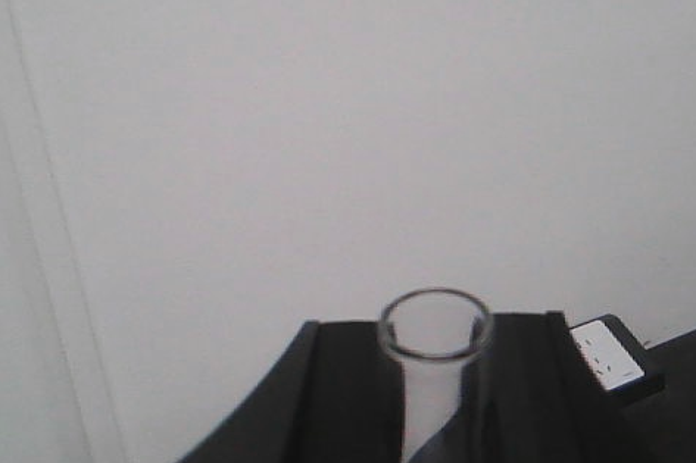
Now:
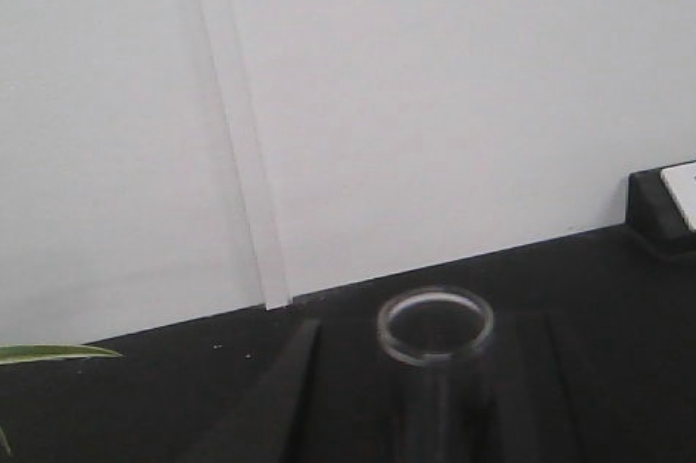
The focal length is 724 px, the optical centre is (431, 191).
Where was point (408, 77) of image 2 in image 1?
[273, 276]
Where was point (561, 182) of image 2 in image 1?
hidden
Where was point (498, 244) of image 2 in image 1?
hidden
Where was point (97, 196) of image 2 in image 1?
out of view
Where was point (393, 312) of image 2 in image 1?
on the gripper
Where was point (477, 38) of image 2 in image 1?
[342, 230]
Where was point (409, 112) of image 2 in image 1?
[278, 313]
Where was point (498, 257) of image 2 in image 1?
hidden
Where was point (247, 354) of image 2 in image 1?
out of view
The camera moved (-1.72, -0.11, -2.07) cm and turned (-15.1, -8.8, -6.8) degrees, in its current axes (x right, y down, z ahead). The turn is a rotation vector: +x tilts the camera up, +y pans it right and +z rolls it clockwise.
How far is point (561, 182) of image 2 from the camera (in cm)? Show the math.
In image 1: hidden, so can't triangulate
Estimated depth ≈ 85.0 cm
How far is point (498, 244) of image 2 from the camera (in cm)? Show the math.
In image 1: hidden, so can't triangulate
Estimated depth ≈ 86.2 cm
